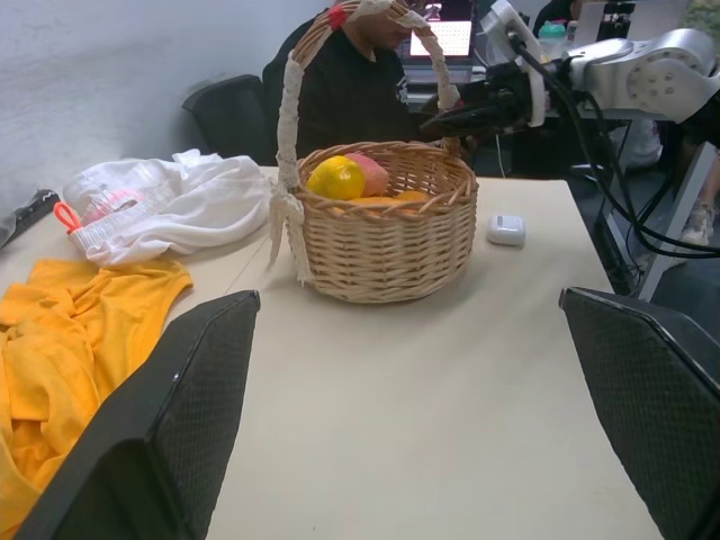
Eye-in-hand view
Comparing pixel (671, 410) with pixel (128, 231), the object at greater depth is pixel (128, 231).
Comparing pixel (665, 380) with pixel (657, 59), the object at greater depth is pixel (657, 59).
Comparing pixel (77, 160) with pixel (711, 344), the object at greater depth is pixel (77, 160).
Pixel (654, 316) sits 7.4 cm from the camera.
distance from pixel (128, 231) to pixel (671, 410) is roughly 55.7 cm
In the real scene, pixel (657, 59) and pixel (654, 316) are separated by 37.6 cm, point to point.
